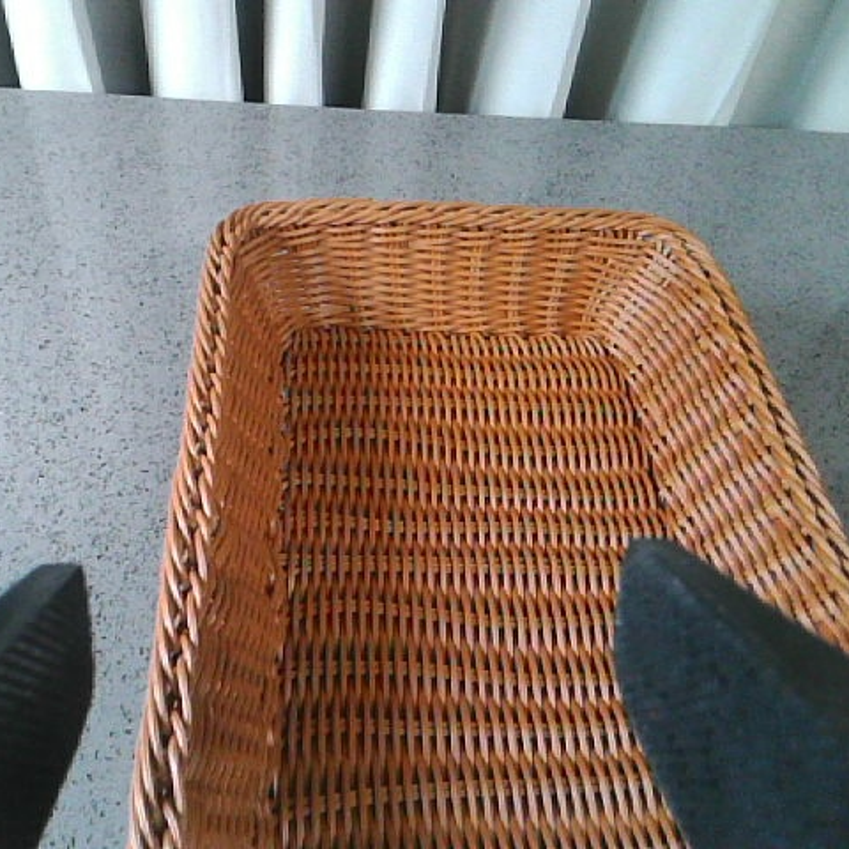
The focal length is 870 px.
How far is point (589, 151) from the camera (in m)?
0.594
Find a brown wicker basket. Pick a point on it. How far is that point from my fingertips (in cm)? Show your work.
Where the fingertips would meet: pixel (372, 637), depth ≈ 11.6 cm
Brown wicker basket: pixel (451, 398), depth ≈ 41.8 cm
Forward = object depth - fingertip depth = 41.8 - 11.6 = 30.2 cm
Right of the fingertips ≈ 3.7 cm
Down from the fingertips ≈ -2.8 cm
Distance = sqrt(forward^2 + right^2 + down^2) = sqrt(30.2^2 + 3.7^2 + (-2.8)^2) = 30.6 cm
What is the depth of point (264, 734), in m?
0.300
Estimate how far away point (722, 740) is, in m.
0.089
